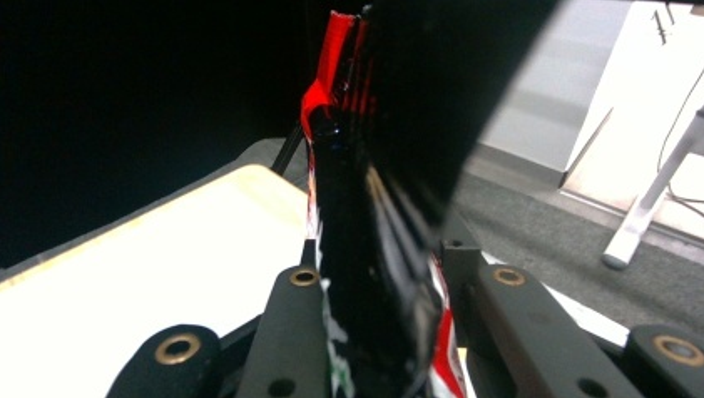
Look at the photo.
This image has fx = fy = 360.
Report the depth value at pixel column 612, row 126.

175 centimeters

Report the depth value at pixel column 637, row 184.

141 centimeters

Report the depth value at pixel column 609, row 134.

169 centimeters

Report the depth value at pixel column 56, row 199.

74 centimeters

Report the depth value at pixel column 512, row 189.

141 centimeters

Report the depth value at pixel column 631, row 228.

119 centimeters

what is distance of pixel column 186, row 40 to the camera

85 centimeters

